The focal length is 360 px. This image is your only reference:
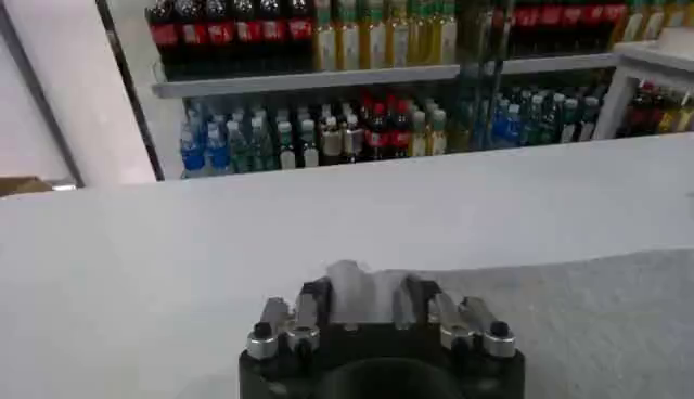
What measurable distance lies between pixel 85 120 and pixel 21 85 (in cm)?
24.2

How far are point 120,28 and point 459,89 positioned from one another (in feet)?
3.08

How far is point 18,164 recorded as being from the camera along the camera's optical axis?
166.0 centimetres

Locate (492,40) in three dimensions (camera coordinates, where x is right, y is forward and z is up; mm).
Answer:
(396, 973, 447)

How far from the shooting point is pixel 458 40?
3.504 ft

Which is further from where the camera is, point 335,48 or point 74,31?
point 74,31

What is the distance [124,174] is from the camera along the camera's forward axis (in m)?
1.78

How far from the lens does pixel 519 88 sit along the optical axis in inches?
46.36

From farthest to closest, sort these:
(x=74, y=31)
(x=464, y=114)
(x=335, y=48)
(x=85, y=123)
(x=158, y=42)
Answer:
1. (x=85, y=123)
2. (x=74, y=31)
3. (x=464, y=114)
4. (x=335, y=48)
5. (x=158, y=42)

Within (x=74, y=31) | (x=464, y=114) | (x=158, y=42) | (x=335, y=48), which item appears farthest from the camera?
(x=74, y=31)

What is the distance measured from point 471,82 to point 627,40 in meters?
0.43

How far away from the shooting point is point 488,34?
3.171 feet

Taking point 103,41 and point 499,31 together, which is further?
point 103,41

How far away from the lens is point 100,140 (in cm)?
166.7

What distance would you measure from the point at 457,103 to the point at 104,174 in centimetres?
168.7

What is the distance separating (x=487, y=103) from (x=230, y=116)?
0.76 m

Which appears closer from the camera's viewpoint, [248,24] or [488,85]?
[248,24]

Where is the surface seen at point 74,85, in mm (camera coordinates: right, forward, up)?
(-1172, 1519, 509)

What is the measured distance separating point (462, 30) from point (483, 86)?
0.17 m

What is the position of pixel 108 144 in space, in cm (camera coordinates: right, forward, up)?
(-113.6, 168.7, 28.2)

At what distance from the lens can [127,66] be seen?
868mm

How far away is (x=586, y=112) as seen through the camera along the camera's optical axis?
1.17 metres

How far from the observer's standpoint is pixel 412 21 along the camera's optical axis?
1017mm
